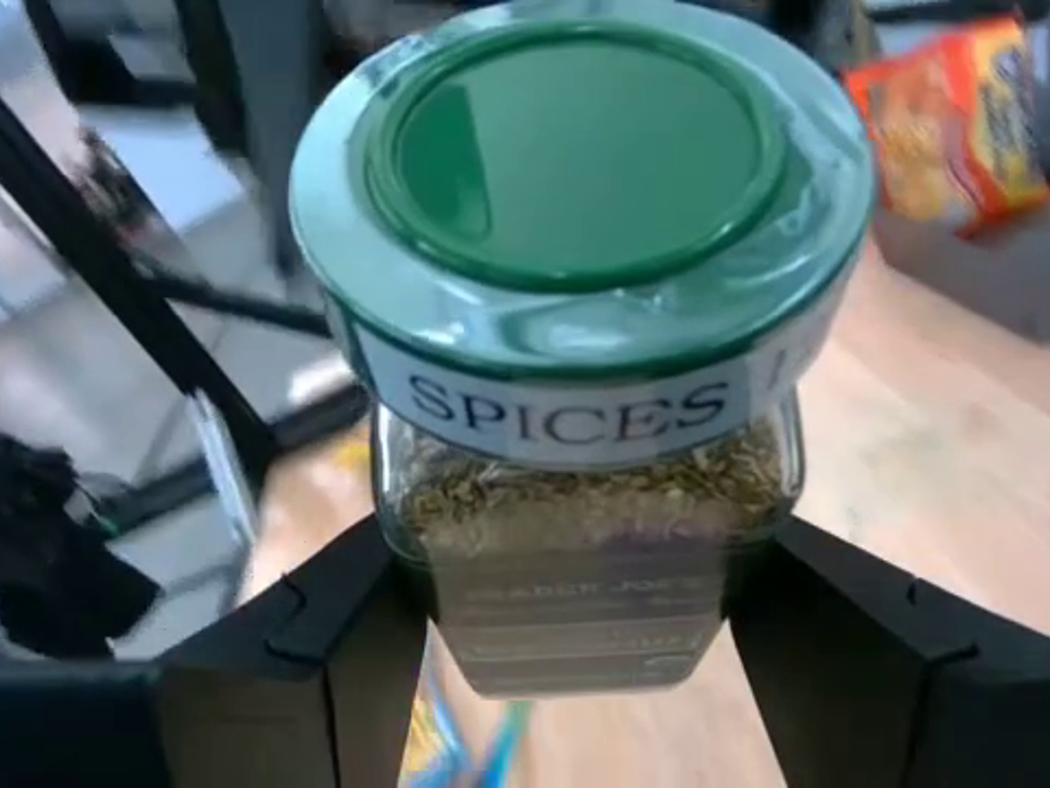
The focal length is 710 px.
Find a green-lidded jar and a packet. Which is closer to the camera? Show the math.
Green-lidded jar: at (582, 174), depth ≈ 5.9 cm
Packet: at (943, 97), depth ≈ 48.4 cm
Depths: 5.9 < 48.4
Answer: green-lidded jar
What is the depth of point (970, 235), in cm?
52.7
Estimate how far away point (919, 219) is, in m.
0.517
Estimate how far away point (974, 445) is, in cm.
39.1
